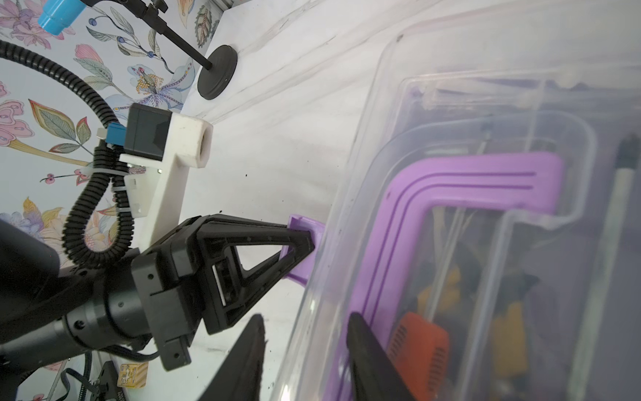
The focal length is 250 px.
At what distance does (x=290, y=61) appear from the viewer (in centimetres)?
37.2

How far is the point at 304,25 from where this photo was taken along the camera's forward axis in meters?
0.378

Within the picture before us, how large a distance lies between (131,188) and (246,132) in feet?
0.838

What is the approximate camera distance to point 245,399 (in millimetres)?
68

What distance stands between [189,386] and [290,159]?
302 millimetres

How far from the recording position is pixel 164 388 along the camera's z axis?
33.8 centimetres

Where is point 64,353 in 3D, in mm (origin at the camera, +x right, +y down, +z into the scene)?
(-160, 89, 147)

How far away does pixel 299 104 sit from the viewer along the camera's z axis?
337 mm

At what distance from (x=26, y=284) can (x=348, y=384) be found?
0.173 m

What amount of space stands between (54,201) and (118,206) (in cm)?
53.0

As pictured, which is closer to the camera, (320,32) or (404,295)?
(404,295)

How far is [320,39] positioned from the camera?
0.348m

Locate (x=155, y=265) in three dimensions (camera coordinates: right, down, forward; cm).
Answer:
(-9.0, 3.3, 12.9)

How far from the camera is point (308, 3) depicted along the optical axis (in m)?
0.387

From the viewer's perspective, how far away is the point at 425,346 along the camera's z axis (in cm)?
9.2

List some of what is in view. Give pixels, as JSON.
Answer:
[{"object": "clear lid", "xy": [457, 95]}]

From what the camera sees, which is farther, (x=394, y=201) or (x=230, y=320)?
(x=230, y=320)
